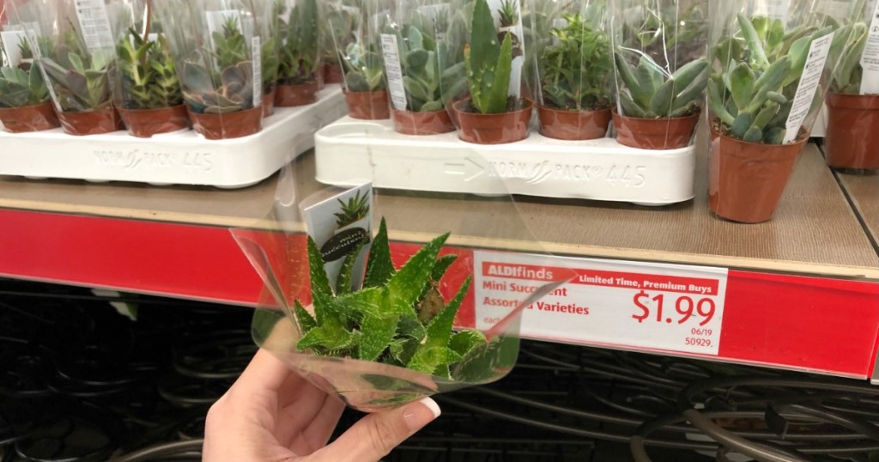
| viewer distance to the white plastic tray at (502, 162) | 659 mm |
| sensor-to-terracotta pot at (748, 177) distance | 591 mm |
| closer one (the white plant tag at (808, 85), the spot at pixel (490, 7)) | the white plant tag at (808, 85) |
| farther object (the red and white price tag at (606, 300) | the spot at pixel (178, 21)) | the spot at pixel (178, 21) |
| the spot at pixel (336, 269) depth value | 521 mm |
